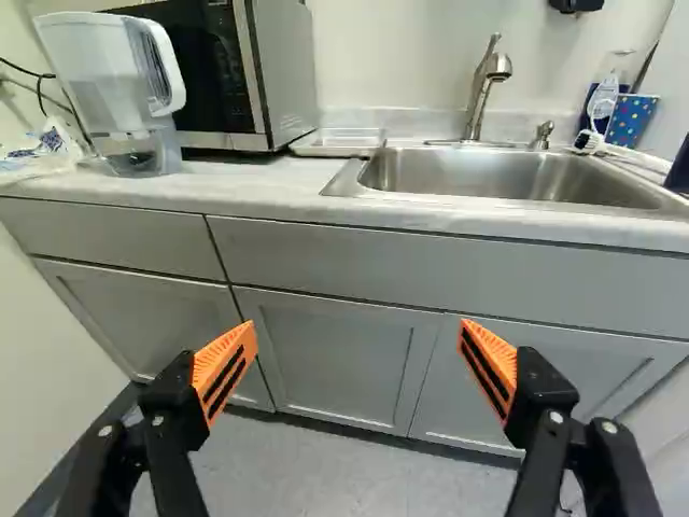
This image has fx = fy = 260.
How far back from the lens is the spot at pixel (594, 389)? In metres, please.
0.518 m
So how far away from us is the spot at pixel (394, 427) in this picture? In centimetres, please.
76.3 cm
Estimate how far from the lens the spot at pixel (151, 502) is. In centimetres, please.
65.5 cm
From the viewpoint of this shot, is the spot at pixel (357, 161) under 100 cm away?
yes
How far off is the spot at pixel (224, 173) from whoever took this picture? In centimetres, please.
51.3 cm
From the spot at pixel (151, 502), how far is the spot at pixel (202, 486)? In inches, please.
5.0 in
